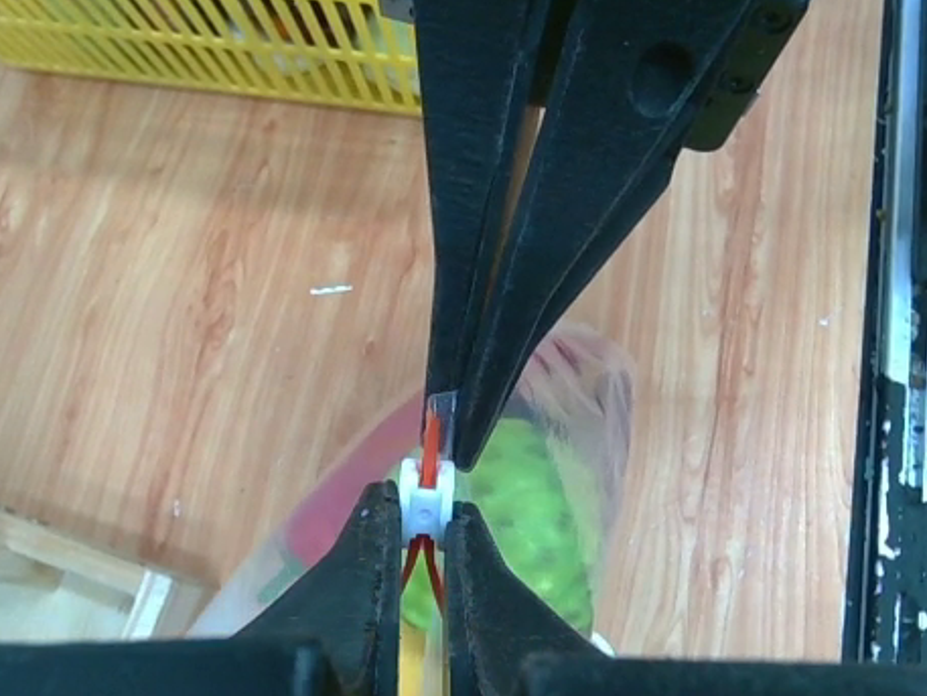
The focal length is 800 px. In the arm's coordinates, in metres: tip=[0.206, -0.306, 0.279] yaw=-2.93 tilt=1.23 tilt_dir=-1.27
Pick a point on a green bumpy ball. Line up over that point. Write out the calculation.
Green bumpy ball: at (518, 490)
Going straight down, the gripper lands at: (556, 627)
Offset right in the image: about 0.005 m, ignoring height (the point only appears left of the landing spot because of the viewpoint)
Offset up in the image: about 0.025 m
Image right, in the arm's axes = (cos(yaw), sin(yaw)) = (cos(-2.93), sin(-2.93)) = (-0.978, -0.210)
Image up, in the arm's axes = (-sin(yaw), cos(yaw)) = (0.210, -0.978)
Move = offset right * image right + offset up * image up = 0.005 * (-0.978, -0.210) + 0.025 * (0.210, -0.978) = (0.000, -0.025) m
Goal = tip + move = (0.206, -0.306) + (0.000, -0.025) = (0.206, -0.331) m
Distance to move = sqrt(0.000^2 + (-0.025)^2) = 0.025 m
Lined up before moving (within 0.02 m)? 0.025 >= 0.02, so no
